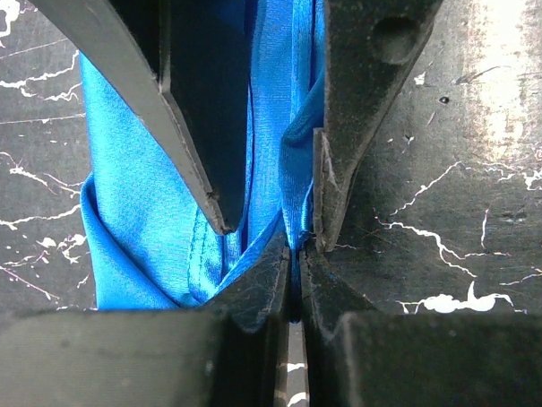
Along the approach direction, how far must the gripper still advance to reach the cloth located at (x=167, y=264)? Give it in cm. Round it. 1 centimeter
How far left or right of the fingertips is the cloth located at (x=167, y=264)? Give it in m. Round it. 0.06 meters left
